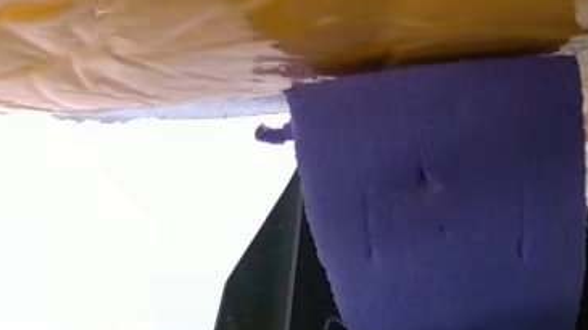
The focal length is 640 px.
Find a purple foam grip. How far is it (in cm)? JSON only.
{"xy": [438, 317], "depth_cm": 6.1}
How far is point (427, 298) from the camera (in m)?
0.061
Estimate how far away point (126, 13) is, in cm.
5.7
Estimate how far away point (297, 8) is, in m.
0.055
